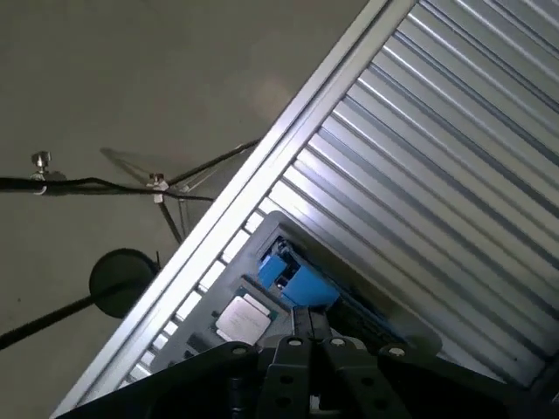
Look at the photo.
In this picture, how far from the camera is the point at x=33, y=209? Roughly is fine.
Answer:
Depth: 1.18 meters.
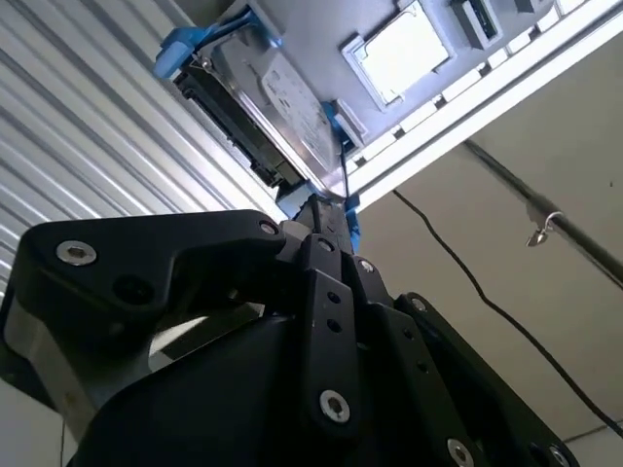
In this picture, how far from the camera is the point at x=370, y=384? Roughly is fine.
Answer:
Depth: 0.09 meters.
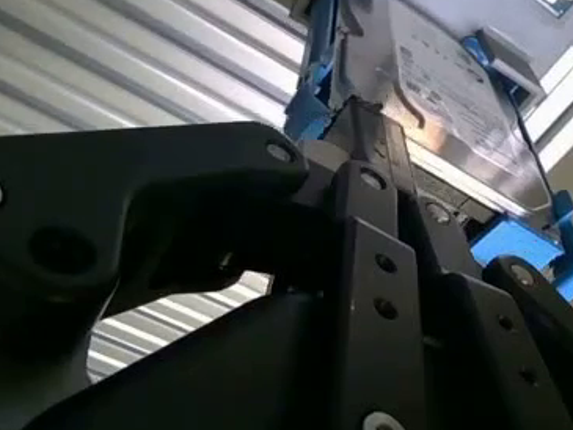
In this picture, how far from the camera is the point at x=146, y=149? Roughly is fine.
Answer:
Depth: 0.10 meters.
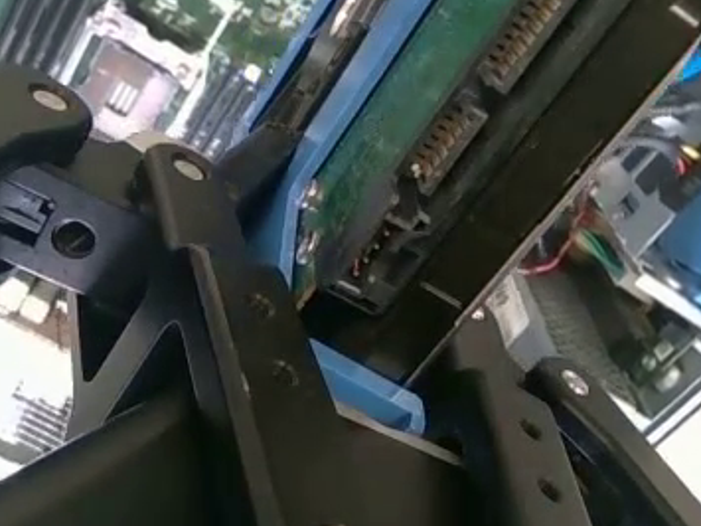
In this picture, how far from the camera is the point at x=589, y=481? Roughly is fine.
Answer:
Depth: 0.12 meters.
